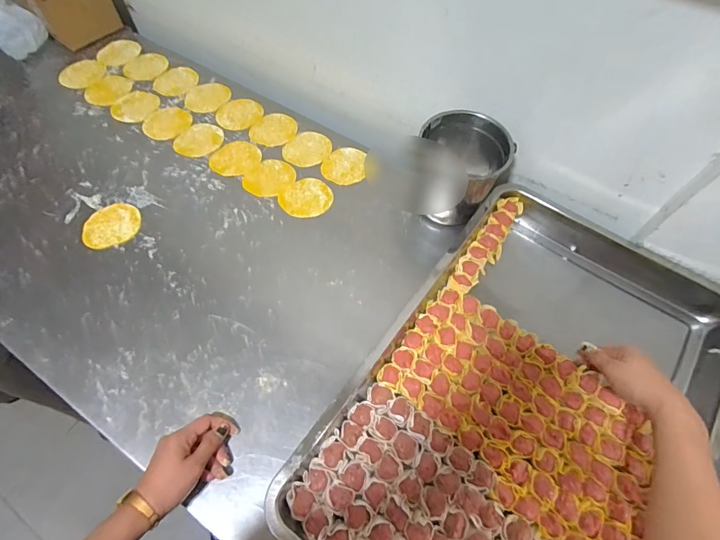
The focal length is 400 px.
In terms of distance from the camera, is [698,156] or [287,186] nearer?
[698,156]

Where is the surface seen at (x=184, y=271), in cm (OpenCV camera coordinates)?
(-26.8, 0.2, 61.0)

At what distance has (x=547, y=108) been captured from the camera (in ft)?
1.835

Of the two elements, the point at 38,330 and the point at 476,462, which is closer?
the point at 476,462

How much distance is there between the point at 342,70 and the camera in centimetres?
72.5

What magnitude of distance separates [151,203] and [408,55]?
1.609 feet

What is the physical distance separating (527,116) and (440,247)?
227mm

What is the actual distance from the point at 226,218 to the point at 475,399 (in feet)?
1.520

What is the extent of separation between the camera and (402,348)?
1.719 feet

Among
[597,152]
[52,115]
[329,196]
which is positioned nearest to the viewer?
[597,152]

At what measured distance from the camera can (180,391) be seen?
1.729 feet

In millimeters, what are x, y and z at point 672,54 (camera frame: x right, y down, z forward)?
(344, -237, 440)

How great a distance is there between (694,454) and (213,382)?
52.1 centimetres

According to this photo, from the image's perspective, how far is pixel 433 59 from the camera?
2.100 feet

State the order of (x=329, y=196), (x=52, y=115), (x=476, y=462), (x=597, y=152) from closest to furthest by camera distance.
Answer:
(x=476, y=462), (x=597, y=152), (x=329, y=196), (x=52, y=115)

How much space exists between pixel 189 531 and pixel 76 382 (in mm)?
629

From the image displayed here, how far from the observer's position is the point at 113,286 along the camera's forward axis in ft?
1.939

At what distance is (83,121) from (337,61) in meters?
0.483

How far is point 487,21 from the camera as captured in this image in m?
0.572

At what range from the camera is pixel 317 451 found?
468mm

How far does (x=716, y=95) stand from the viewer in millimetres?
432

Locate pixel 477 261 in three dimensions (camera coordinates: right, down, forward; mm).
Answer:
(174, -13, 592)
